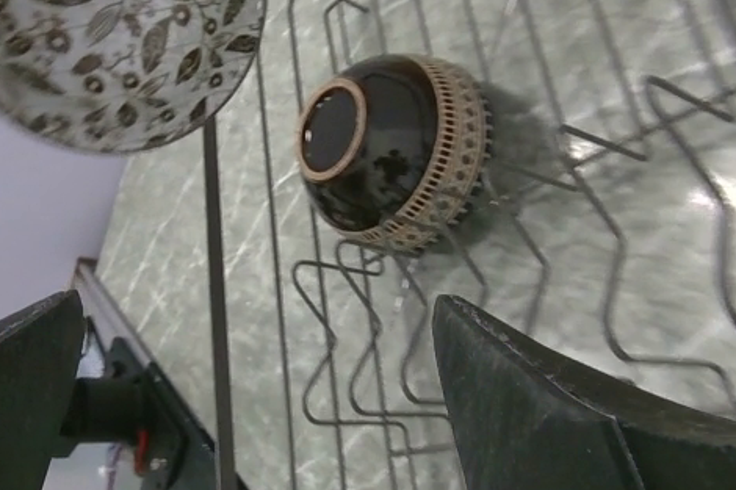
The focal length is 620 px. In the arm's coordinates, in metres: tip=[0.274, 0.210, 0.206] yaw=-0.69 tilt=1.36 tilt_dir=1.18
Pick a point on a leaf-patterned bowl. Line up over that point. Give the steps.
Leaf-patterned bowl: at (99, 14)
Where the gripper would land: (643, 366)
Error right in the image ~ -0.098 m
Error up in the image ~ 0.141 m
Image right, in the arm's axes = (cos(yaw), sin(yaw)) = (cos(-0.69), sin(-0.69)) = (0.771, -0.637)
Image up, in the arm's axes = (-sin(yaw), cos(yaw)) = (0.637, 0.771)
Move = error right * image right + error up * image up = -0.098 * (0.771, -0.637) + 0.141 * (0.637, 0.771) = (0.014, 0.171) m
Goal = tip + move = (0.274, 0.210) + (0.014, 0.171) = (0.288, 0.381) m
Length of the move = sqrt(0.014**2 + 0.171**2) = 0.172 m
Lined up to begin with (within 0.02 m)? 0.172 >= 0.02, so no
